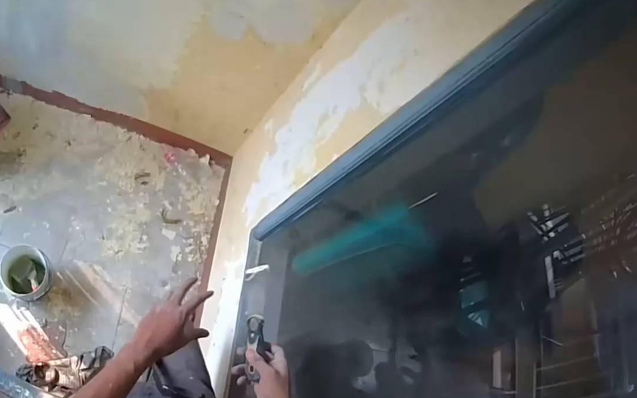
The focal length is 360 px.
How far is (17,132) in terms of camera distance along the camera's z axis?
114.1 cm

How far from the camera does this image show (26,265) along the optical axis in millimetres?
936

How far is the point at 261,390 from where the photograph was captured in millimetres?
469

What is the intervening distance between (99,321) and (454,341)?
1880 millimetres

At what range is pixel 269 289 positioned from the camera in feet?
3.50

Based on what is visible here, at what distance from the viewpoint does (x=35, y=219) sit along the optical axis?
110.7 centimetres

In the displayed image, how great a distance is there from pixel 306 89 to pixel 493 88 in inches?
28.30

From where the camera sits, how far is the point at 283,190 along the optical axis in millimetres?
1032

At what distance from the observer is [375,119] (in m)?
0.74

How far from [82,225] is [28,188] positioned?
0.995 ft

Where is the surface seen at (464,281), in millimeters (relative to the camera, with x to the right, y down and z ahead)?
(864, 458, 1937)

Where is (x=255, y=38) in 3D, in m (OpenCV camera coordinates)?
(-0.202, -0.559, 1.141)

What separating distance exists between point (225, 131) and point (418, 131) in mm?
1096

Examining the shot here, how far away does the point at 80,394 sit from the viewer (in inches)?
11.91

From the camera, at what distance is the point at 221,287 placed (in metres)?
1.18

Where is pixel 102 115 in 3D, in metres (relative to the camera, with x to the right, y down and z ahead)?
(-0.998, -0.418, 1.436)
